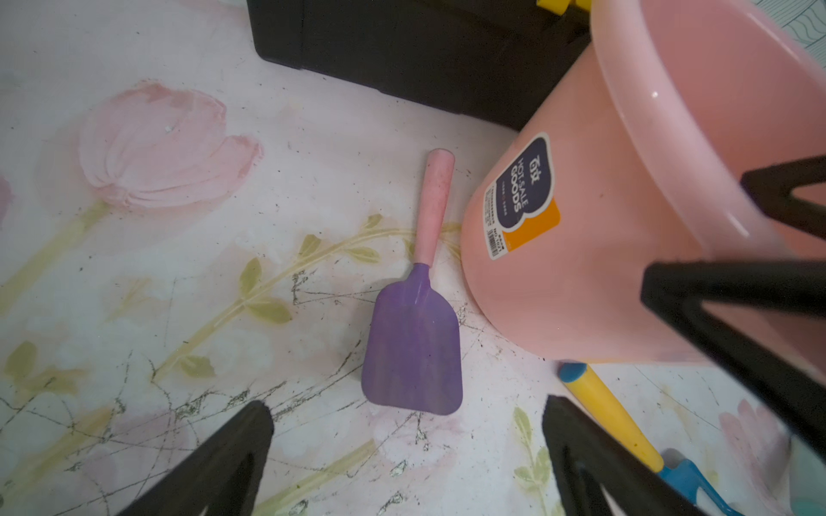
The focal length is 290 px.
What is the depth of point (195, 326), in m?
0.18
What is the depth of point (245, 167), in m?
0.23
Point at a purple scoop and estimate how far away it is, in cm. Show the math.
Position in the image: (411, 373)
Edge pixels: (408, 408), (429, 282)
Size in the image = sqrt((429 - 408)**2 + (408 - 282)**2) = 128 px
True size ~ 8.9 cm
Depth = focal length * true size / size in the image = 290 * 8.9 / 128 = 20.2 cm
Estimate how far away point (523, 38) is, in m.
0.24
